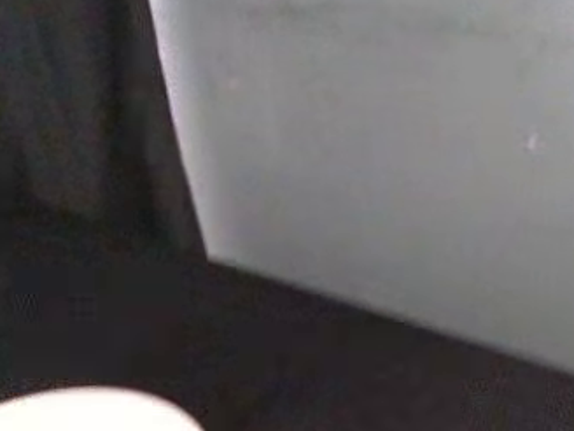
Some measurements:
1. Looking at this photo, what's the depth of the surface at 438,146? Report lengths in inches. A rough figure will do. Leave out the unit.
29
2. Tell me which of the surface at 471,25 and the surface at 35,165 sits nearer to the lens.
surface at 471,25
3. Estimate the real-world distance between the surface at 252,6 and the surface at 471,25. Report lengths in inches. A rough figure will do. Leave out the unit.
11
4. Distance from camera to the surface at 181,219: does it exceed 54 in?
no
